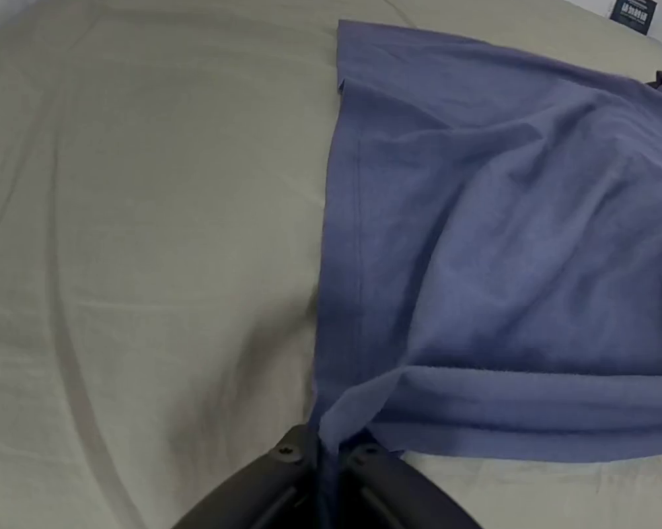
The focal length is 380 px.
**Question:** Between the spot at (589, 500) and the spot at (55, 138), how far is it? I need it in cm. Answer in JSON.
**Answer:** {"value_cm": 43.7}

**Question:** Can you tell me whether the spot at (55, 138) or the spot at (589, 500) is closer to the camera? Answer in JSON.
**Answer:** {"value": "spot at (589, 500)"}

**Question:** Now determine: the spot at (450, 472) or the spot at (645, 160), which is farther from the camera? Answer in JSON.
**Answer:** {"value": "spot at (645, 160)"}

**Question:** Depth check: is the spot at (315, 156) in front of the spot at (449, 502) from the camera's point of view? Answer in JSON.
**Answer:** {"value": false}

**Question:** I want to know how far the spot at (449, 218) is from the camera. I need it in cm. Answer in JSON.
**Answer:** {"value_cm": 20.4}

